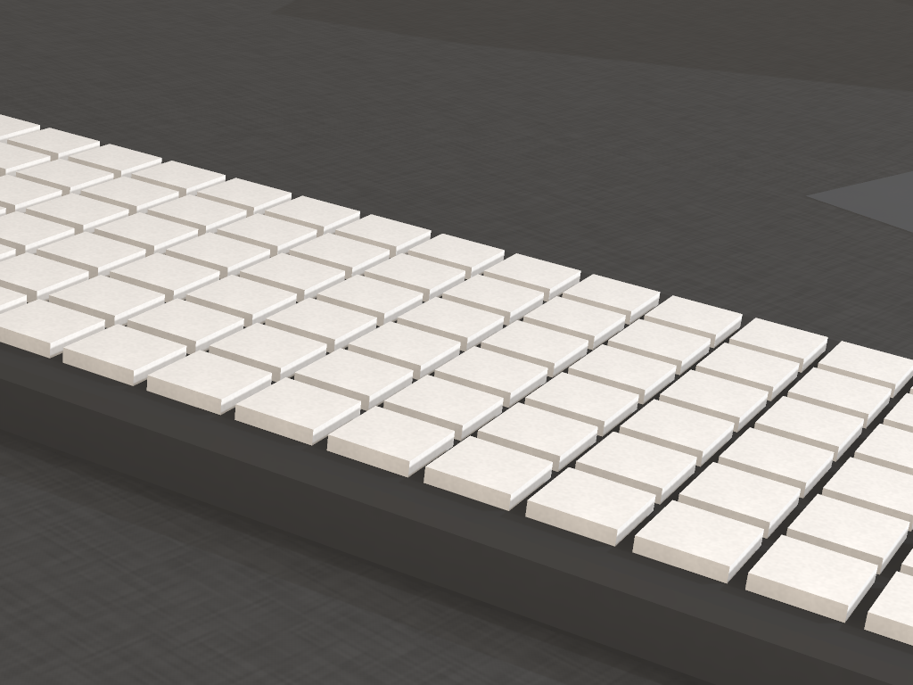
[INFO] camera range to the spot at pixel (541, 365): 36 centimetres
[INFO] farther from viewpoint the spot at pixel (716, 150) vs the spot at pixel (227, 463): The spot at pixel (716, 150)
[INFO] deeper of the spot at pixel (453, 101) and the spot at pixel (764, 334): The spot at pixel (453, 101)
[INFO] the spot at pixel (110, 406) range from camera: 33 centimetres
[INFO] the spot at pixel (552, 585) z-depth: 29 centimetres
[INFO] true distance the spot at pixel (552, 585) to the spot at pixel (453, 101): 34 centimetres
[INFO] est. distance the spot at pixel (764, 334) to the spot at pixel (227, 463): 13 centimetres
